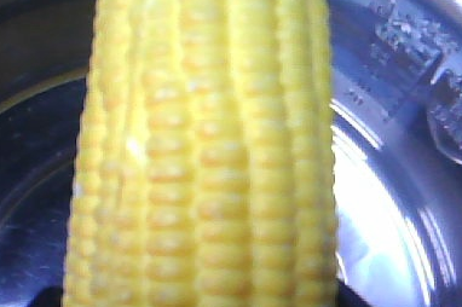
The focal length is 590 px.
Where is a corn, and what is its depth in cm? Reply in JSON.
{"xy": [200, 281], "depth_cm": 8.5}
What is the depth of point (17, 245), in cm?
21.2
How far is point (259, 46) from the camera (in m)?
0.09
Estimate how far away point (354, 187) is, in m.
0.21
